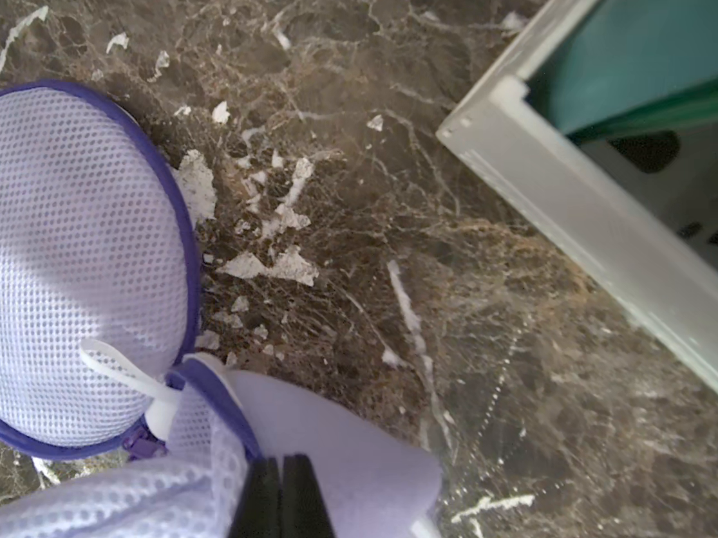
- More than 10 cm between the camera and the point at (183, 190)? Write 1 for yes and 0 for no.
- 1
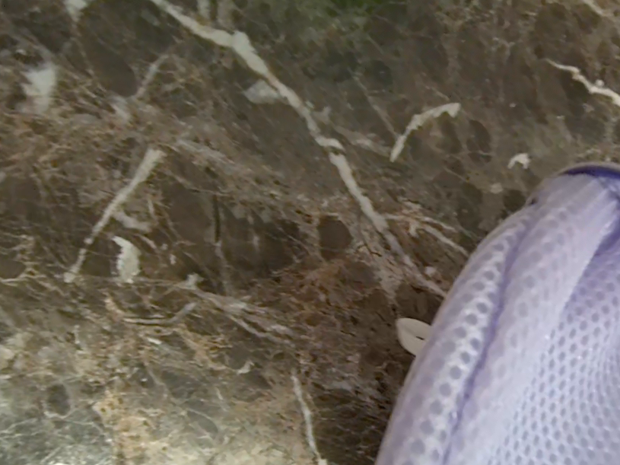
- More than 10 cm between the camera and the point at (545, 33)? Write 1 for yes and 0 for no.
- 1
